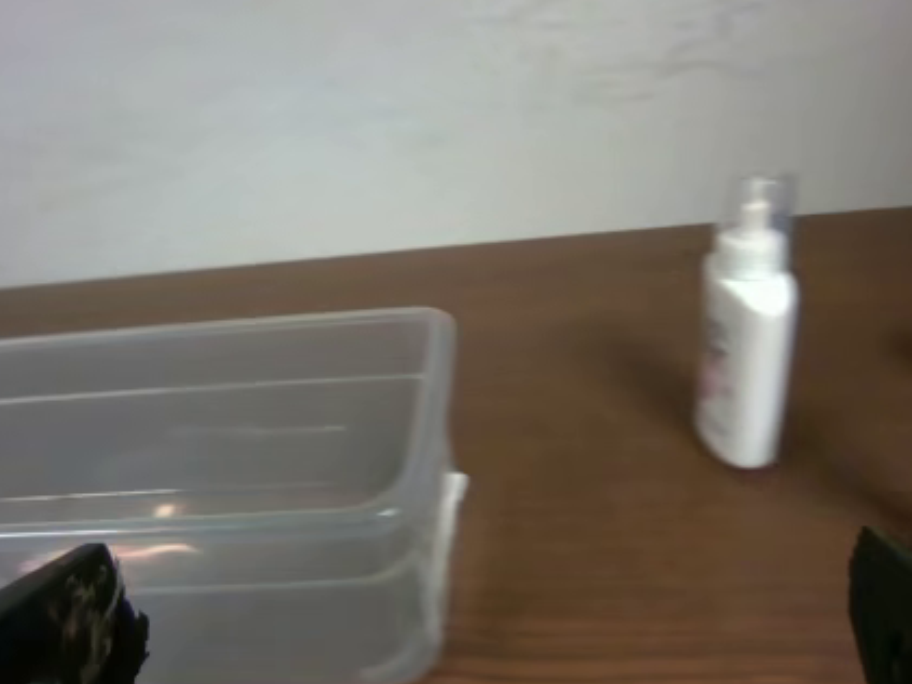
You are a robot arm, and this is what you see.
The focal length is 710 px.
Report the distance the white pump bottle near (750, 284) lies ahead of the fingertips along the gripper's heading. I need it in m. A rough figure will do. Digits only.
0.21

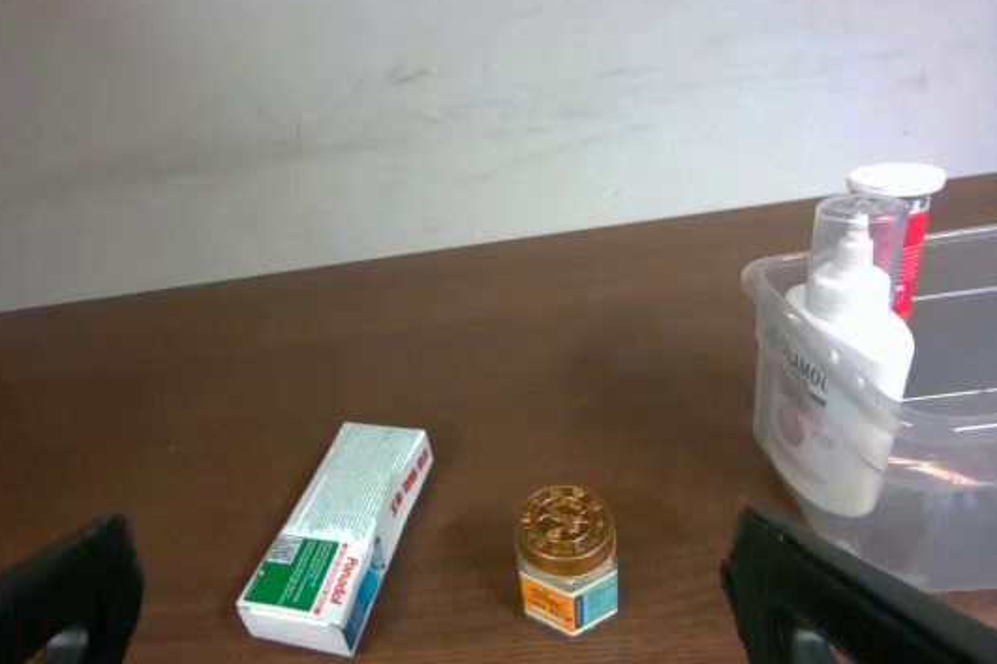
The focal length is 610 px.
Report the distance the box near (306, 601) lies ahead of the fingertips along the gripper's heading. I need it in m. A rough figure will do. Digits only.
0.10

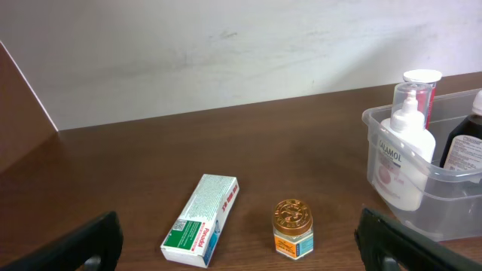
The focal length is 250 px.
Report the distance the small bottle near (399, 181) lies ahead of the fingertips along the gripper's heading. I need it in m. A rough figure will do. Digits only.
0.14

